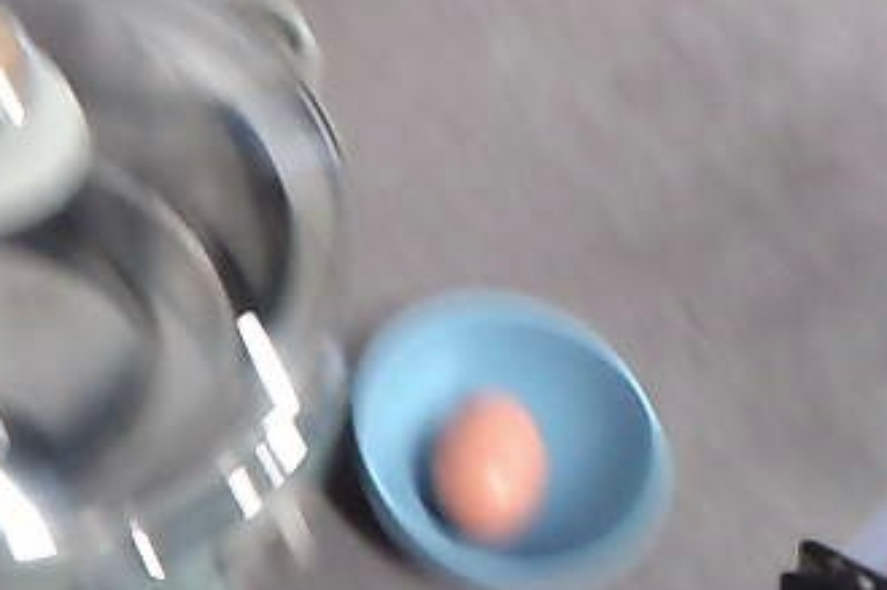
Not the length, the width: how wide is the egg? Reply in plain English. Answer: The estimated width of the egg is 0.045 m.
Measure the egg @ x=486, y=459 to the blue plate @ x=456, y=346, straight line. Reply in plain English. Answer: Measured point to point, the egg @ x=486, y=459 and the blue plate @ x=456, y=346 are 0.049 m apart.
